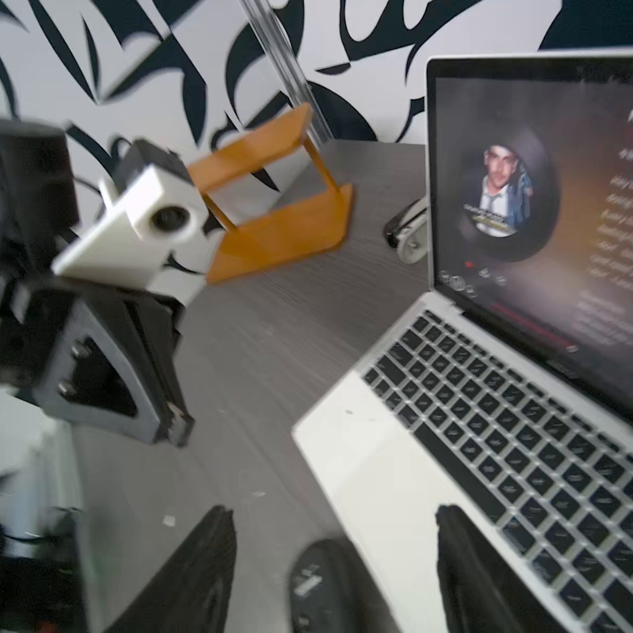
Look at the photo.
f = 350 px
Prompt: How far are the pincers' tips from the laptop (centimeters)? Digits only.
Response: 24.2

